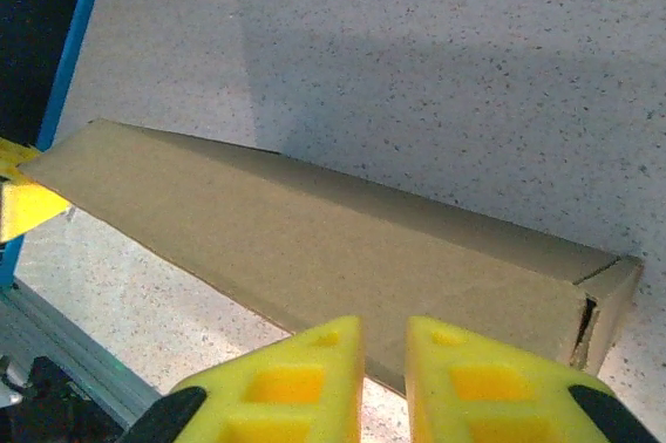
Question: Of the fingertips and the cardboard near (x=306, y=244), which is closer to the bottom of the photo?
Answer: The fingertips

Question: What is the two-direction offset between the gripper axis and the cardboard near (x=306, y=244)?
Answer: Left: 1.0 in, down: 1.0 in

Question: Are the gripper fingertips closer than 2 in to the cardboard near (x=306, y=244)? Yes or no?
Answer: No

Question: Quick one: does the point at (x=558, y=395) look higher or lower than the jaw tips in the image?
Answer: Lower

